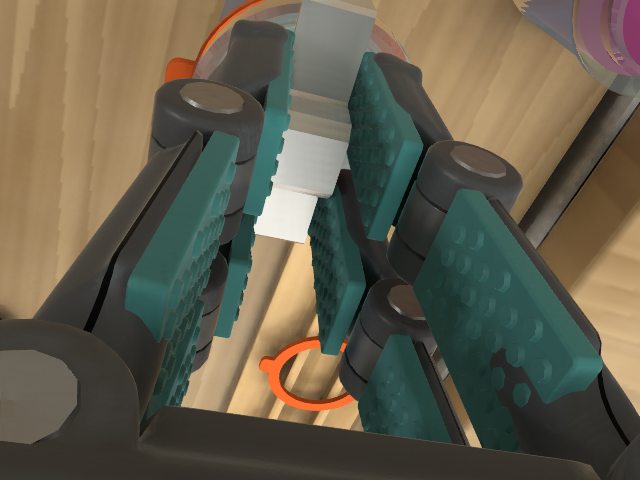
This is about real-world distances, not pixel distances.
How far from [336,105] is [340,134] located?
0.037ft

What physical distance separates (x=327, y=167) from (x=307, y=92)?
0.018 meters

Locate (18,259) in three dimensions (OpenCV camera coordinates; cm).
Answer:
(-15.3, 1.0, 29.7)

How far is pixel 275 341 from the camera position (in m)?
0.328

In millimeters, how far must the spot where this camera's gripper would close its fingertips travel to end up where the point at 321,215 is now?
17

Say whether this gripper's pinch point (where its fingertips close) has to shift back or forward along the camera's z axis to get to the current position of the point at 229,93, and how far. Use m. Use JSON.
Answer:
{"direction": "back", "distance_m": 0.042}

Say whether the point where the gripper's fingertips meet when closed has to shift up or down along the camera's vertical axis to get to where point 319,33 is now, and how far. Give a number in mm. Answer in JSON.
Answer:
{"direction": "up", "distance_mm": 31}

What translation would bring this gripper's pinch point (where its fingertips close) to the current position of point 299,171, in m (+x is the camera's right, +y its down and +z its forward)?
(-0.001, -0.001, 0.002)

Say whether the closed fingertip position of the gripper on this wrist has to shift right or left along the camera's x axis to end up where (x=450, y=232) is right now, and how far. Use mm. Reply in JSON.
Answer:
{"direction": "right", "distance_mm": 23}

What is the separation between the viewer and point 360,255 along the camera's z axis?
120 mm

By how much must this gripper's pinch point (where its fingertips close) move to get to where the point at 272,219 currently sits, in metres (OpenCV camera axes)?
(-0.009, 0.009, 0.025)

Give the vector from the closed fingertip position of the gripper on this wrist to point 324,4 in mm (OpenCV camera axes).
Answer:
(5, -35, -5)

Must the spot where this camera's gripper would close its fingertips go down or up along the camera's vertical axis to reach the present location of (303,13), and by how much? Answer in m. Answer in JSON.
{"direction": "up", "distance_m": 0.034}

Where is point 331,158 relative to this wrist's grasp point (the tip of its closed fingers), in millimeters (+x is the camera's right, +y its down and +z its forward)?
(6, -4, 1)

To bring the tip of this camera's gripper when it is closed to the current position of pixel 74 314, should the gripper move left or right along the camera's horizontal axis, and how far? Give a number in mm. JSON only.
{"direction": "left", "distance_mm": 18}

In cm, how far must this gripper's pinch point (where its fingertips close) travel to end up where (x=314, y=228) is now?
2.2

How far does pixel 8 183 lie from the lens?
27.2cm

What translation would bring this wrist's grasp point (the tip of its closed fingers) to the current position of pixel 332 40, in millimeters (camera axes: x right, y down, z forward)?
(6, -29, -1)

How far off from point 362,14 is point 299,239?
0.060 m

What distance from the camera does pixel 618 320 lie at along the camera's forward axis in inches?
10.78
